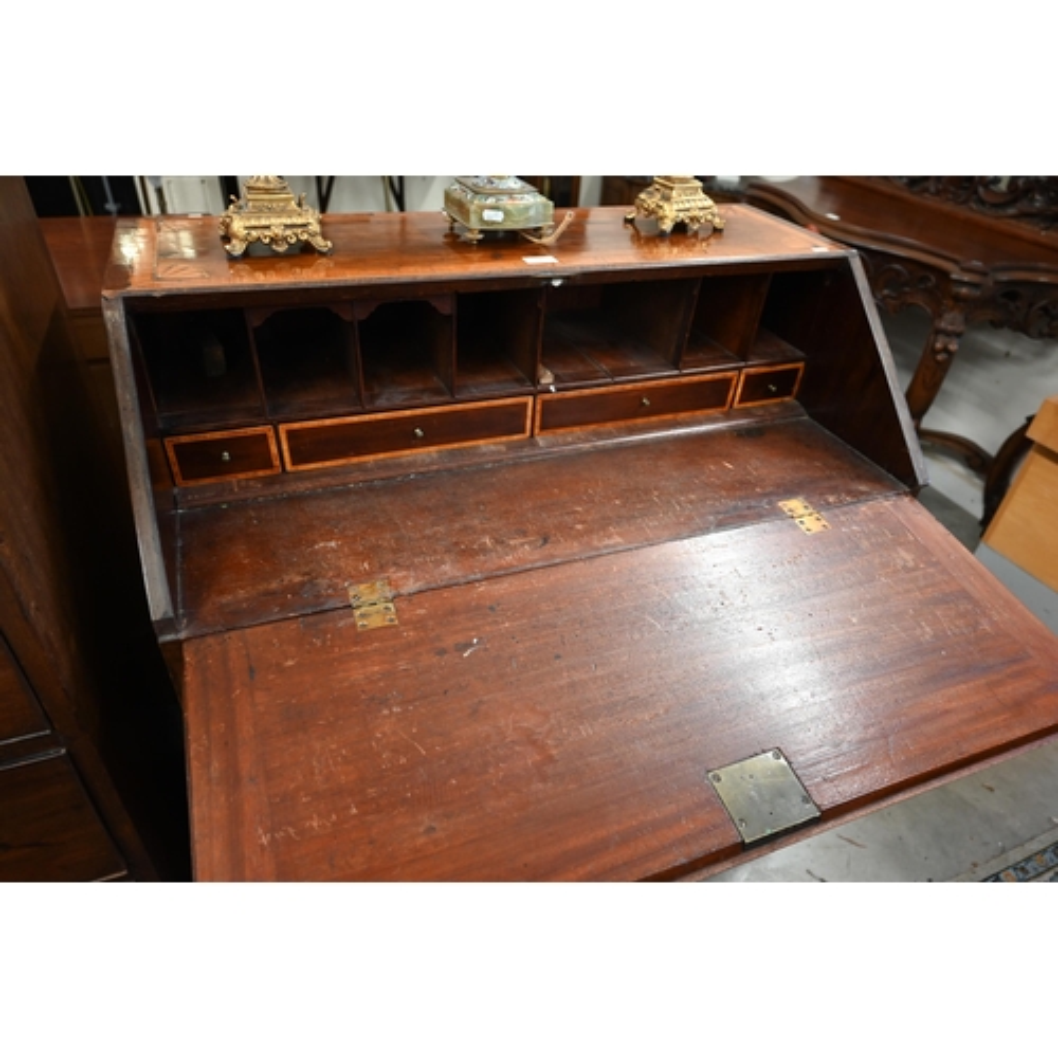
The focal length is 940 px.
how wide would u say the brass corner plate at (762, 796) is
Give it in mm. Digits only.
88
Guess the length of the fitted bureau interior at (491, 426). Give it in mm. Digits only.
928
what is distance between the fitted bureau interior at (491, 426) and the brass corner plate at (762, 796)
Give it in mm. Digits only.
576
